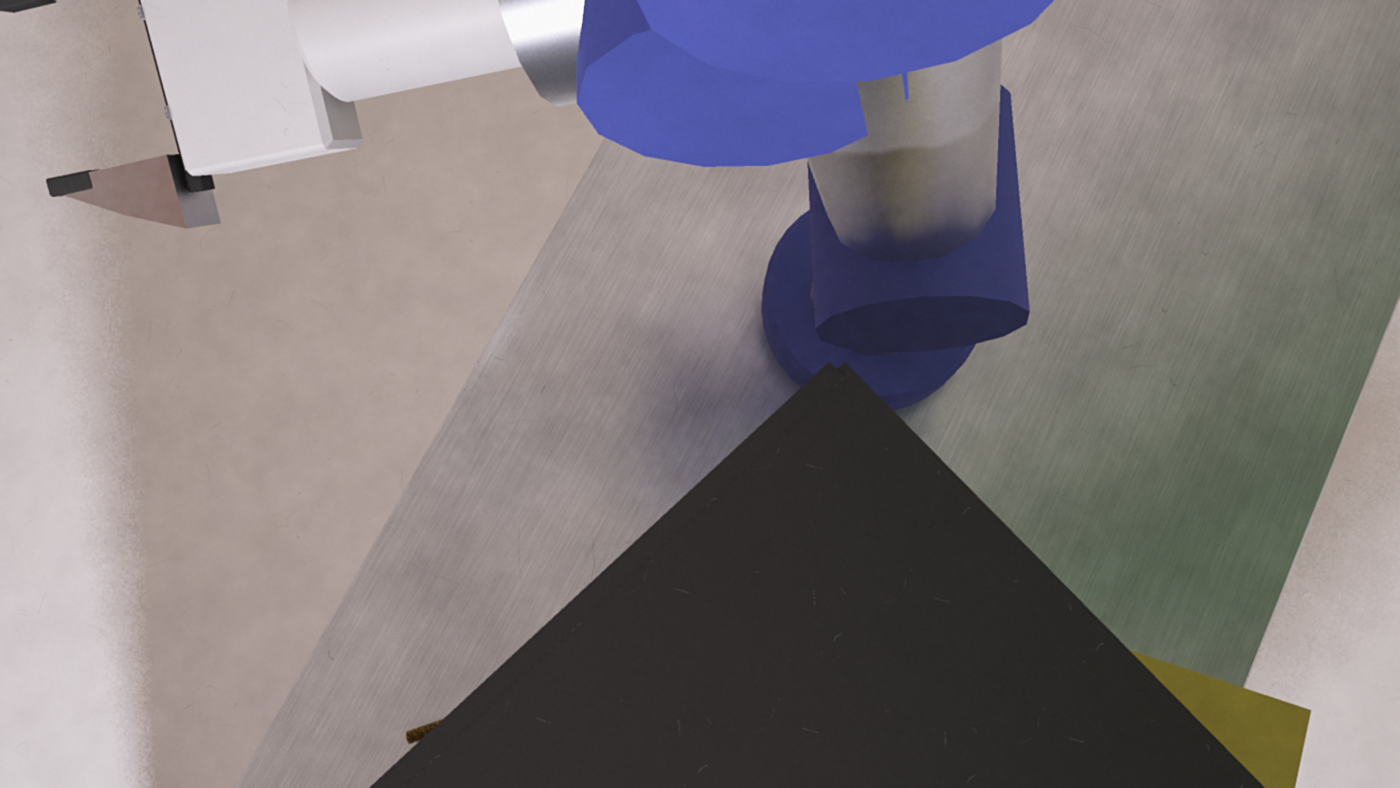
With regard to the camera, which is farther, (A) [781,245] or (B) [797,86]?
(A) [781,245]

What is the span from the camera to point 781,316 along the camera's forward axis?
0.681 meters

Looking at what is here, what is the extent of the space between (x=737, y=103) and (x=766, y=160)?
0.045 m

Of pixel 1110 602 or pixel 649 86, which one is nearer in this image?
pixel 649 86

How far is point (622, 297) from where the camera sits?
28.32 inches

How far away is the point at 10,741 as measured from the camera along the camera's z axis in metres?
1.248

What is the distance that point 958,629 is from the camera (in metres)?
0.319

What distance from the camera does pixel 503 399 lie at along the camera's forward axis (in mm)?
705

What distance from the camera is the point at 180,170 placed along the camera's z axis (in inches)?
16.05

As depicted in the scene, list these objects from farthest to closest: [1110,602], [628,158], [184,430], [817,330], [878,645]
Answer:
[184,430], [628,158], [1110,602], [817,330], [878,645]

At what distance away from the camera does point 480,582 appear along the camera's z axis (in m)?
0.682

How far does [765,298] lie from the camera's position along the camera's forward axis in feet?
2.251

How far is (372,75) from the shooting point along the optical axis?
37.8 cm

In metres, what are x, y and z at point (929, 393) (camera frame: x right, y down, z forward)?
(0.139, 0.000, 0.687)

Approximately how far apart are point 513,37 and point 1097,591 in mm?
500

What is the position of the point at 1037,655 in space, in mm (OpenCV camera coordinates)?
(94, 73, 317)

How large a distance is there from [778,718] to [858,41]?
0.594 ft

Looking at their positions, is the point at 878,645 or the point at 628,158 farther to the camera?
the point at 628,158

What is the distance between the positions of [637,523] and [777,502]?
37.1cm

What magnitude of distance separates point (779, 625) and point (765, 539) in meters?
0.024

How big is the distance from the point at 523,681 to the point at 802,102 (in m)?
0.193

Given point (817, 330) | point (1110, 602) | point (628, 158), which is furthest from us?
point (628, 158)

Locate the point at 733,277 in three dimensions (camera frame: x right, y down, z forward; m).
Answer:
(0.021, -0.074, 0.722)
